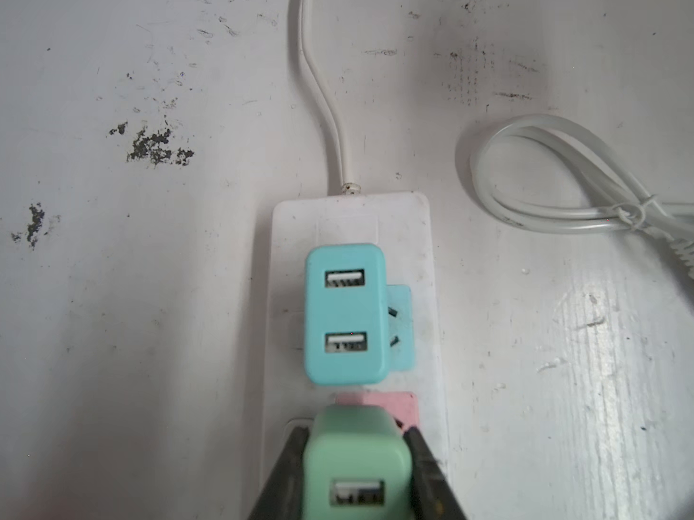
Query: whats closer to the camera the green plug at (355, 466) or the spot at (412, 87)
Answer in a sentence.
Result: The nearer to the camera, of the green plug at (355, 466) and the spot at (412, 87), is the green plug at (355, 466).
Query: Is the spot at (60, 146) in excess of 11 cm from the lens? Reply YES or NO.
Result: YES.
